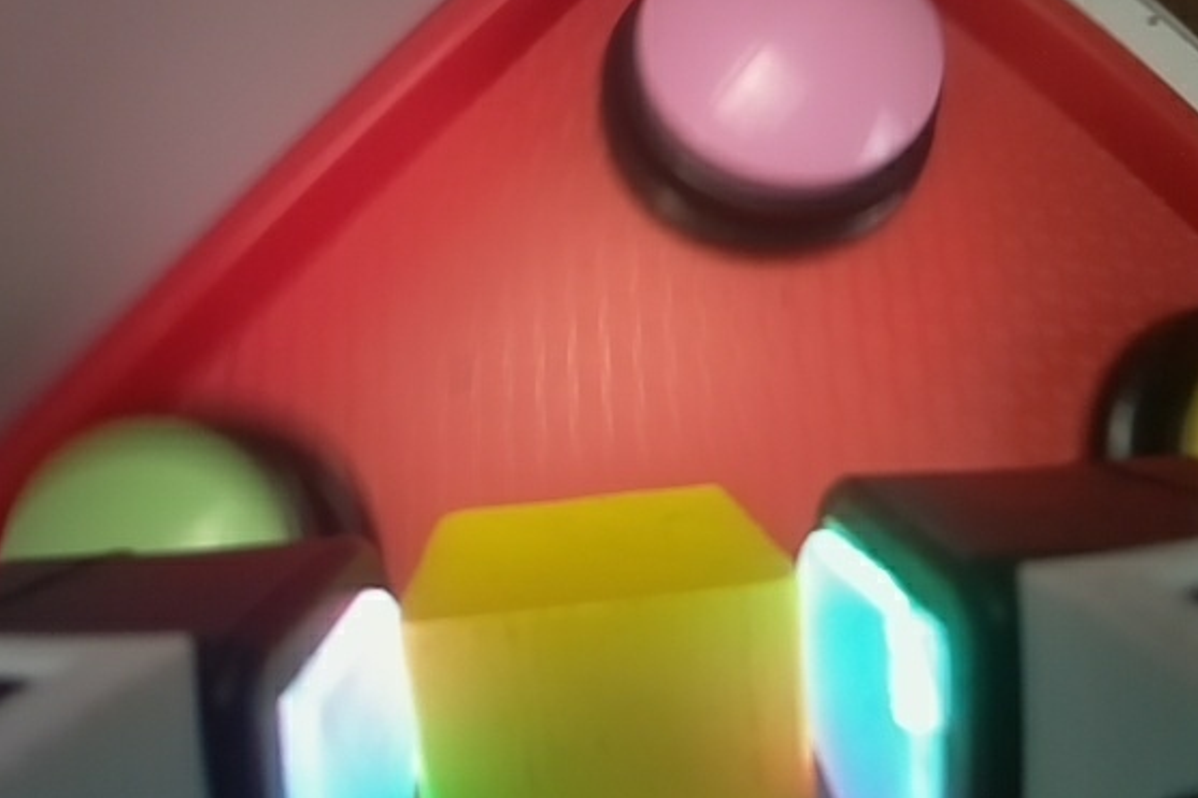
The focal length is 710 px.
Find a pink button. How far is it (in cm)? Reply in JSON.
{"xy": [788, 54], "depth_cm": 16.1}
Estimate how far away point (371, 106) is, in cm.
18.5
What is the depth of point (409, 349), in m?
0.189
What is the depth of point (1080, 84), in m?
0.193
